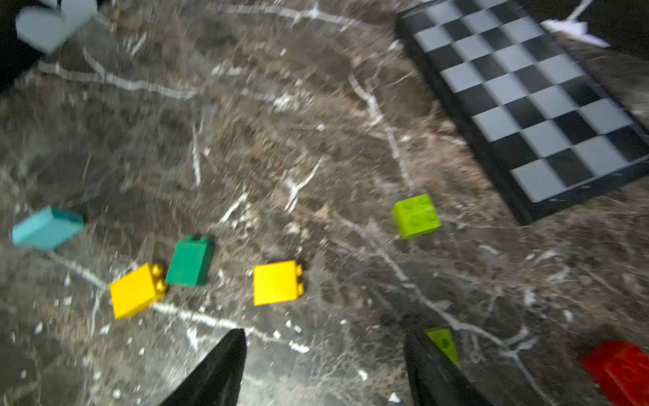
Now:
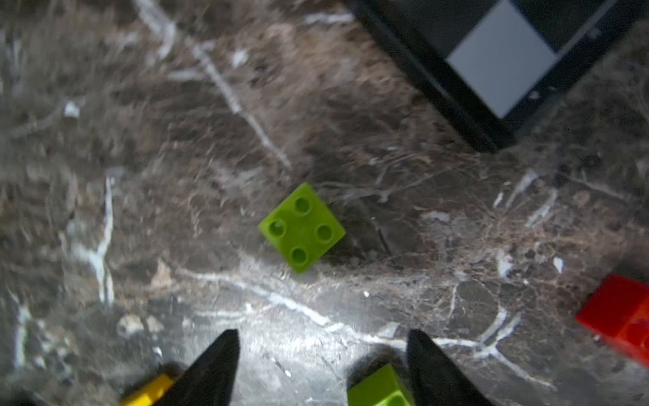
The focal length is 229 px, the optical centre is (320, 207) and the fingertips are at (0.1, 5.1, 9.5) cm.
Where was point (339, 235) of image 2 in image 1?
[437, 224]
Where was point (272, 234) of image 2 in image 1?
[403, 208]
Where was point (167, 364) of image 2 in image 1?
[299, 259]
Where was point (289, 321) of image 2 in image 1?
[382, 269]
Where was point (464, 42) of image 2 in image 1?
[521, 167]
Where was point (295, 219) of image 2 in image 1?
[417, 205]
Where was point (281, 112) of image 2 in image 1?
[417, 166]
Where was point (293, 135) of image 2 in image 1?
[420, 177]
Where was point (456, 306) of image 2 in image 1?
[493, 310]
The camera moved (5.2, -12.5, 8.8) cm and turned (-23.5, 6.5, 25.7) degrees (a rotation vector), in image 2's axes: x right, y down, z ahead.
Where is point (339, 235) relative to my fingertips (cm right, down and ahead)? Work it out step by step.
Match in image 1: (437, 224)
Lens distortion: small
Corrected for the turn = (437, 224) rotated by (23.5, -6.5, -25.7) degrees = (390, 81)
Shift in y = 81 - 235 = -154 px
Pixels from centre = 81 - 207 = -126 px
Depth = (focal length * move down - pixels from centre * move ahead) / shift = (229 * (-12.5) - (-126) * 8.8) / (-154) = (-2862.5 - (-1108.8)) / (-154) = -1753.7 / (-154) = 11.4 cm
Right of the camera = (x - centre x) * depth / focal length = (339 - 320) * 11.4 / 229 = 0.9 cm
Down from the camera = (y - centre y) * depth / focal length = (235 - 207) * 11.4 / 229 = 1.4 cm
From the fingertips = (right, down, depth) - fingertips = (0.9, 1.4, 11.4) - (0.1, 5.1, 9.5) = (0.8, -3.7, 1.9) cm
Between the fingers? no
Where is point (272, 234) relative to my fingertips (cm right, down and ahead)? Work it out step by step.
Match in image 1: (403, 208)
Lens distortion: small
Corrected for the turn = (403, 208) rotated by (23.5, -6.5, -25.7) degrees = (353, 78)
Shift in y = 78 - 234 = -156 px
Pixels from centre = 78 - 207 = -129 px
Depth = (focal length * move down - pixels from centre * move ahead) / shift = (229 * (-12.5) - (-129) * 8.8) / (-156) = (-2862.5 - (-1135.2)) / (-156) = -1727.3 / (-156) = 11.1 cm
Right of the camera = (x - centre x) * depth / focal length = (272 - 320) * 11.1 / 229 = -2.3 cm
Down from the camera = (y - centre y) * depth / focal length = (234 - 207) * 11.1 / 229 = 1.3 cm
From the fingertips = (right, down, depth) - fingertips = (-2.3, 1.3, 11.1) - (0.1, 5.1, 9.5) = (-2.4, -3.8, 1.6) cm
Between the fingers? no
